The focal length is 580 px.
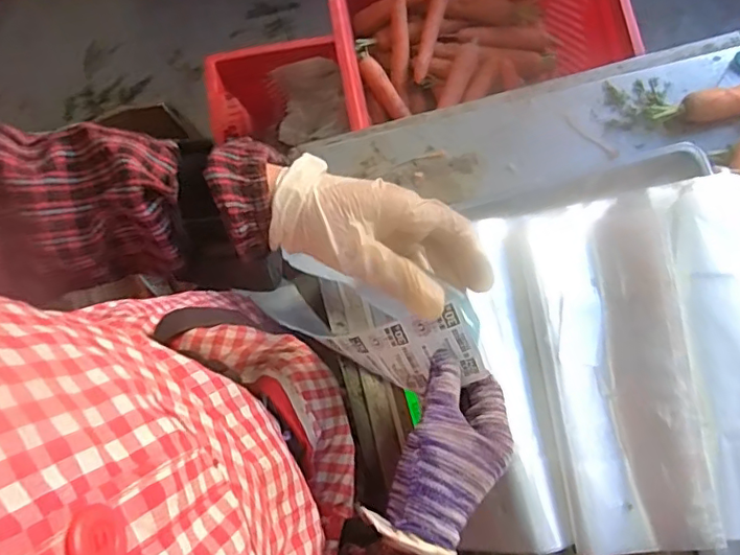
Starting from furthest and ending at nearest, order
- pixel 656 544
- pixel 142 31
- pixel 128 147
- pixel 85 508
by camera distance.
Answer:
1. pixel 142 31
2. pixel 656 544
3. pixel 128 147
4. pixel 85 508

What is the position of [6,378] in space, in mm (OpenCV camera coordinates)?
(-128, 36, 219)

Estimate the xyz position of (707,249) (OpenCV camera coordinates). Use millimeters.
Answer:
(267, -22, 440)

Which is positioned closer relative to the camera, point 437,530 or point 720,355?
point 437,530

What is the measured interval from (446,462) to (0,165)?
307mm

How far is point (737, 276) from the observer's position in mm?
438

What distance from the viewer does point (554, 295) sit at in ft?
1.521

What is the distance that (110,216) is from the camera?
13.70 inches

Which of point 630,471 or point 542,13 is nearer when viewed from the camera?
point 630,471

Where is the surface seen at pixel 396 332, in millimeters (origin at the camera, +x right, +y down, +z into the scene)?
(20, 40, 423)

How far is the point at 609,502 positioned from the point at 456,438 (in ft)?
0.518

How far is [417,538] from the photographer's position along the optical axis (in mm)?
347

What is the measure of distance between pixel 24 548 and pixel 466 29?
0.990 m

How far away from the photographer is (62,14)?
170.4 cm

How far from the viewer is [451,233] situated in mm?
366

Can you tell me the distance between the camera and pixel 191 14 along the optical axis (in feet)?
5.140

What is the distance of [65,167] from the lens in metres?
0.343

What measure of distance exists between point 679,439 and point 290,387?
295 mm

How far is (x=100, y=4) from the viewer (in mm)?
1650

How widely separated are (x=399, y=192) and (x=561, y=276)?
0.618 ft

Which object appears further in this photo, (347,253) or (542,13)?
(542,13)

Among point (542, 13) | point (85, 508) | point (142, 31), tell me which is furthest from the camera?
point (142, 31)
